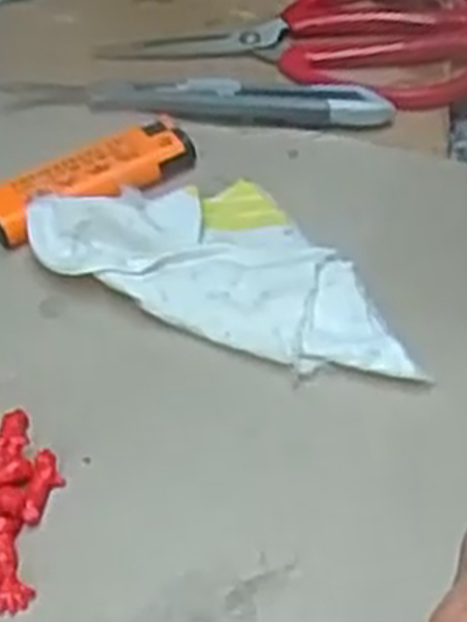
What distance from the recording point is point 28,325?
409mm

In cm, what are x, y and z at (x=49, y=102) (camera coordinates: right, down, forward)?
(-7.3, -8.3, 49.3)

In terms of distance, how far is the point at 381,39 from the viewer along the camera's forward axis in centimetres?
51.3

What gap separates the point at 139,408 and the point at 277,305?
57mm

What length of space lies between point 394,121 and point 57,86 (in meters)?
0.137

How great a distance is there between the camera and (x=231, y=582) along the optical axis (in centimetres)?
33.0

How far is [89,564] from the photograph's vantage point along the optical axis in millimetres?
338

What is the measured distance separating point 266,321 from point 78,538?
95 millimetres

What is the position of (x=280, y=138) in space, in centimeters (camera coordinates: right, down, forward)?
(1.9, -6.7, 46.8)

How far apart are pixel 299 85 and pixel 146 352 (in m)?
0.150

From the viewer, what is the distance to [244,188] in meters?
0.446

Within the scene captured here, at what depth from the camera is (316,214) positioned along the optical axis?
1.438 ft

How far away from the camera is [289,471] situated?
354mm

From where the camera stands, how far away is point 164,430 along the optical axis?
0.371 m

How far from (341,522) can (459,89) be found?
21.7cm

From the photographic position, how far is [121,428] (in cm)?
37.4

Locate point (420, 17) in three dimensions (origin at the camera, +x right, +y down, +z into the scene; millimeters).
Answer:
(82, -127, 518)
